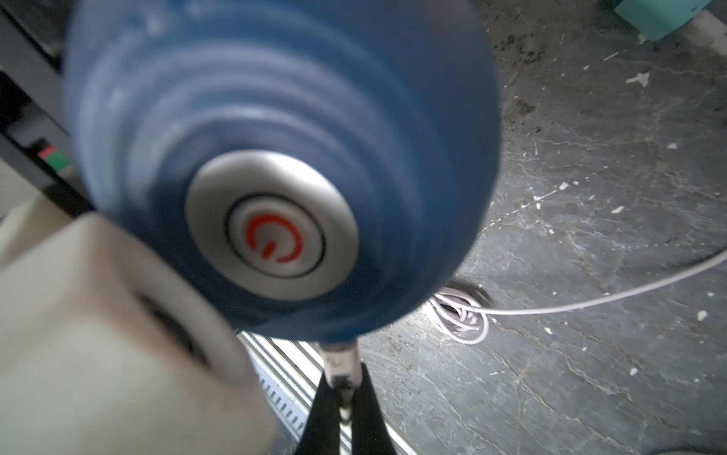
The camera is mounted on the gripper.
Input: Along the viewing direction, how far away is the spot at pixel (512, 146)?
Output: Approx. 0.201 m
Input: Estimate the distance between the camera and the small white charging plug at pixel (340, 358).
Output: Approx. 0.075 m
Input: How much farther off is the spot at pixel (405, 322) than the spot at pixel (510, 135)?
Output: Approx. 0.065 m
Input: How much distance lies between the spot at pixel (512, 146) and the spot at pixel (375, 380), point to point?
Output: Approx. 0.262 m
Input: Please determine whether the spot at pixel (598, 333) is closer to the camera than the spot at pixel (375, 380). True or false?
Output: True
